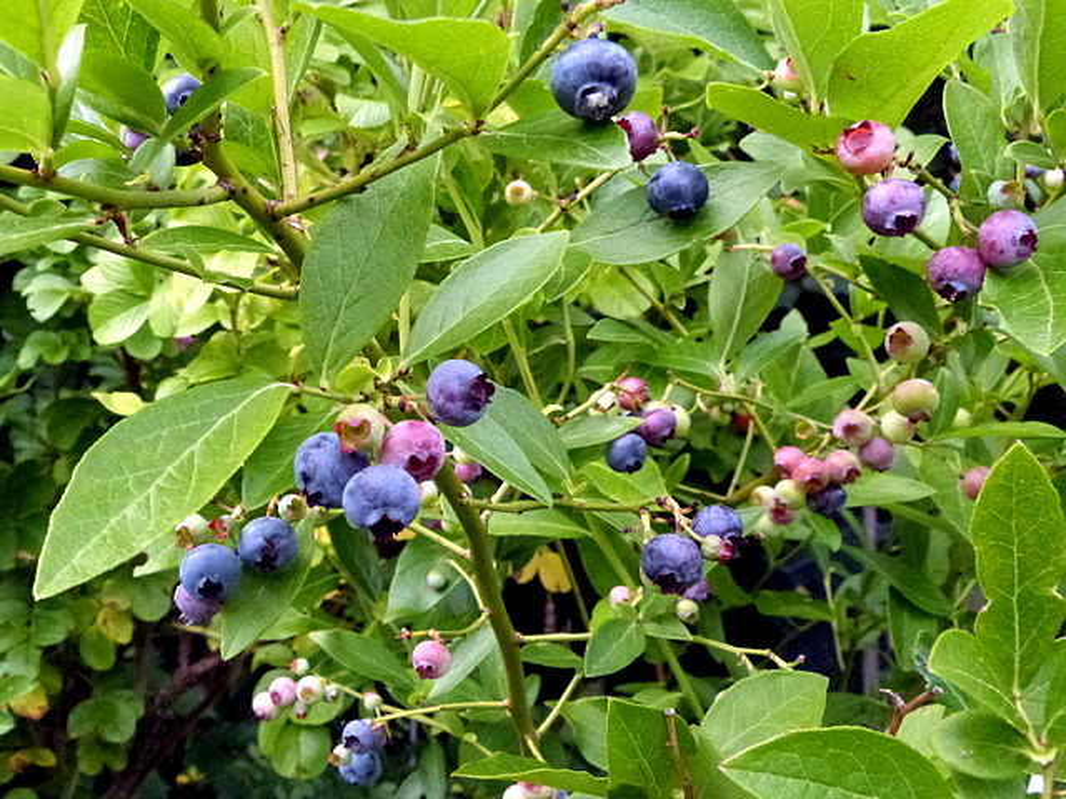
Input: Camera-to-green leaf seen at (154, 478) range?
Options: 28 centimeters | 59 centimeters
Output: 28 centimeters
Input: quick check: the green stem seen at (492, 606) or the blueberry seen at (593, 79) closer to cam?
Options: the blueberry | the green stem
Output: the blueberry
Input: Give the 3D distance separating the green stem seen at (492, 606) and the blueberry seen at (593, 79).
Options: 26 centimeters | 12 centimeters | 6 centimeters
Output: 12 centimeters
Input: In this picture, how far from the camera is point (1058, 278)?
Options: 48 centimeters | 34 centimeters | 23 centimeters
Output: 34 centimeters
